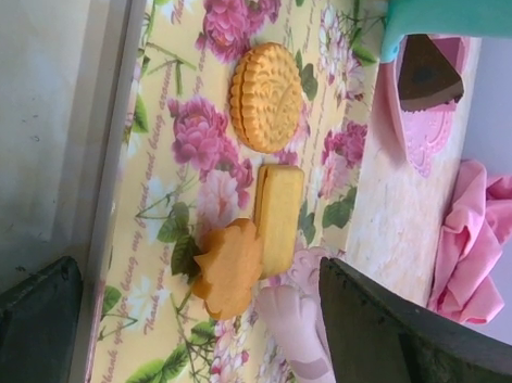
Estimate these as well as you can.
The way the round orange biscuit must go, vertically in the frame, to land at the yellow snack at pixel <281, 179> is down.
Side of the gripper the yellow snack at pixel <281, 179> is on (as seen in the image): right
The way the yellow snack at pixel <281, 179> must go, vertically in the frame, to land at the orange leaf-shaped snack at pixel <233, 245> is down.
